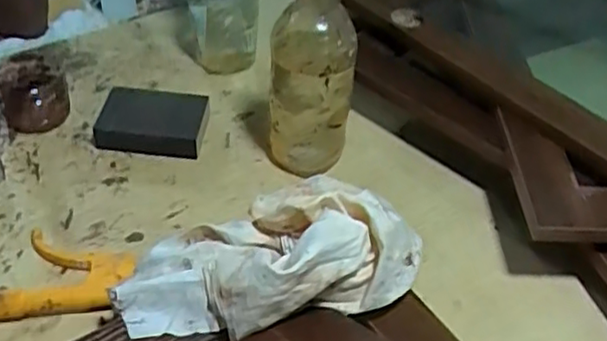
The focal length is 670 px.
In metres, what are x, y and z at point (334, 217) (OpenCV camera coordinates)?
(0.020, 0.031, 0.443)

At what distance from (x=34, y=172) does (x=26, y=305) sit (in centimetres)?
17.8

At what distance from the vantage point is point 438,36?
67.1cm

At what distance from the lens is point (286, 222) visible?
464 mm

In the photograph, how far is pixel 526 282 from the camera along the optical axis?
56.5 centimetres

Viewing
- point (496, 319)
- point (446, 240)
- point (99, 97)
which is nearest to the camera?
point (496, 319)

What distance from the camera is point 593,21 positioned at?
2.677 feet

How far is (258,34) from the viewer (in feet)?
2.282

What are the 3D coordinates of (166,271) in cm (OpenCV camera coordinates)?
(-10.0, 7.4, 49.0)

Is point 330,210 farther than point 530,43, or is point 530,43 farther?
point 530,43

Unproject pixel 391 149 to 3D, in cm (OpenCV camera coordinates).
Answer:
(8.4, -2.0, 64.6)

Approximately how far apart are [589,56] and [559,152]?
281mm

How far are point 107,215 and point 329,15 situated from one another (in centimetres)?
26.9

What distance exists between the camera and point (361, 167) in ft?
2.094

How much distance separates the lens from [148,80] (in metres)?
0.745

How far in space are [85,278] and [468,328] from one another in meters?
0.310

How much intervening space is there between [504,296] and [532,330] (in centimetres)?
3.6

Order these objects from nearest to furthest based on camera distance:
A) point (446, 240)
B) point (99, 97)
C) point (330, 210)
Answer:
1. point (330, 210)
2. point (446, 240)
3. point (99, 97)

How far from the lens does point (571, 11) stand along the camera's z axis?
80.1 centimetres

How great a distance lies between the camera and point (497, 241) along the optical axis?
1.939ft

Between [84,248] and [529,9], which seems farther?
[529,9]

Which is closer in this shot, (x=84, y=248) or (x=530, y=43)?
(x=84, y=248)

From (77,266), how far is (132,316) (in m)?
0.122
